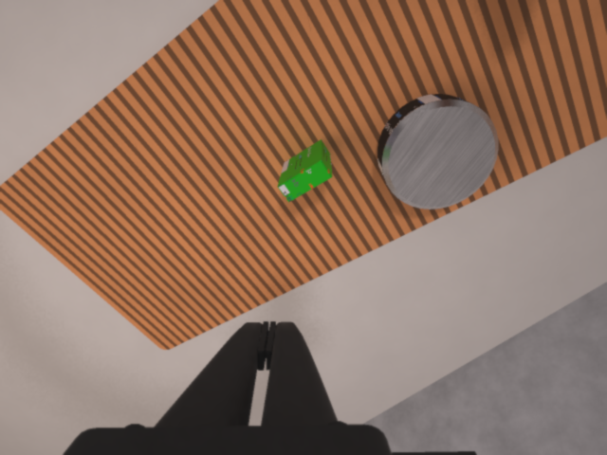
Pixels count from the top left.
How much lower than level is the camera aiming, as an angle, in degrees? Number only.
61

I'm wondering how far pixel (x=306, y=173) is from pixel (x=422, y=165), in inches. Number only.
3.5

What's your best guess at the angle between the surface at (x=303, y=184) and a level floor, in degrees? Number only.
0

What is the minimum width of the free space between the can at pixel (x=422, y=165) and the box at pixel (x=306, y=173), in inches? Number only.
1.5

